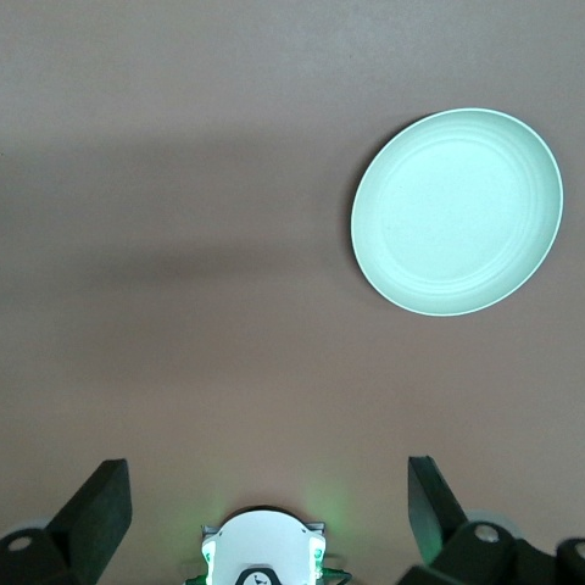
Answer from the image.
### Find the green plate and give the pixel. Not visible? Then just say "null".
457,212

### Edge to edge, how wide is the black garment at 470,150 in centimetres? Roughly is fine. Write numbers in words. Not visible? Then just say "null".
null

